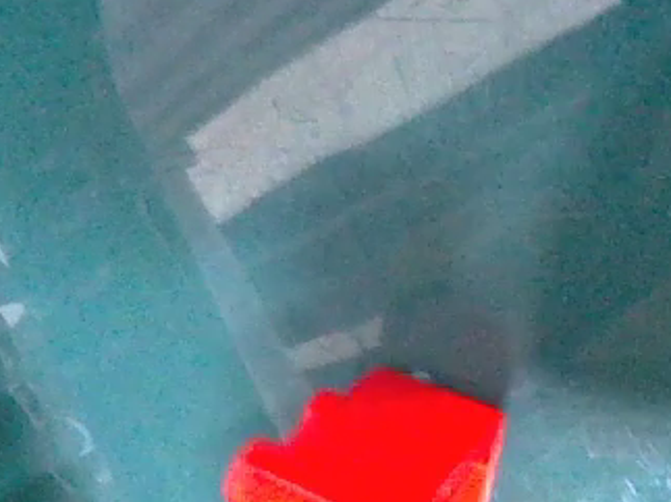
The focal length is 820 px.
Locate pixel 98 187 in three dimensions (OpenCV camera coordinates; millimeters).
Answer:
(-38, -10, 131)

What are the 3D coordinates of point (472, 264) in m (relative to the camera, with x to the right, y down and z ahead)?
(0.018, 0.002, 0.109)

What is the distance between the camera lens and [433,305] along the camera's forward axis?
11.3cm

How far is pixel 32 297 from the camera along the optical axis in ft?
0.46

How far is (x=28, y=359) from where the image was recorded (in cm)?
14.3

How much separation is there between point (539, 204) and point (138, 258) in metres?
0.07

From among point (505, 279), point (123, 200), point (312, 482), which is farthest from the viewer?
point (123, 200)

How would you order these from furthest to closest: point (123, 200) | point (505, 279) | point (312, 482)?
point (123, 200), point (505, 279), point (312, 482)

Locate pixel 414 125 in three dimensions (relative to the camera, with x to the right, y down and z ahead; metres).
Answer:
(0.010, -0.016, 0.108)

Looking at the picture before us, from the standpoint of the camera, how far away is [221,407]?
13.4 centimetres

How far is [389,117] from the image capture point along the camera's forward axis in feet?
0.36

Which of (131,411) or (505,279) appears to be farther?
(131,411)

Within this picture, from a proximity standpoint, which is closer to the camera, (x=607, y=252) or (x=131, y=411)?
(x=607, y=252)

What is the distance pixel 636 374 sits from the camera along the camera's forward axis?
104mm

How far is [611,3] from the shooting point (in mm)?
94

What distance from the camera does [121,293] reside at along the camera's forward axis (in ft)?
0.45

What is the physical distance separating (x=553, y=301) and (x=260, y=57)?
2.04 inches

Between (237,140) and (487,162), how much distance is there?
37 mm

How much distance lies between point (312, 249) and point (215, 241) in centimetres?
1.7

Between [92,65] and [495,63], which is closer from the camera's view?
[495,63]

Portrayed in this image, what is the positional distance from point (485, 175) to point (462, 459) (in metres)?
0.04

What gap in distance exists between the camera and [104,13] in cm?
12.2

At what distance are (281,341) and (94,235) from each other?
37mm
